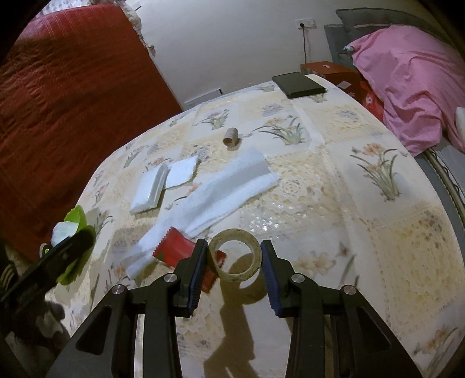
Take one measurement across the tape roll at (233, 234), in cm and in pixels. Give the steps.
Actual size ≈ 3.6 cm
Edges: (234, 228), (234, 282)
Size in the image = 282 - 228 = 54 px
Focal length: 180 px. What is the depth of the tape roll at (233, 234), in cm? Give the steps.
Distance from the camera = focal length · actual size / size in the image = 180 · 3.6 / 54 = 12.0 cm
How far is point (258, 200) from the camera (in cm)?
16.9
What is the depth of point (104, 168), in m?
0.467
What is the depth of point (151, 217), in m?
0.215
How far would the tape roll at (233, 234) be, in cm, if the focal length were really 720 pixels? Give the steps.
Distance from the camera = focal length · actual size / size in the image = 720 · 3.6 / 54 = 48.0 cm
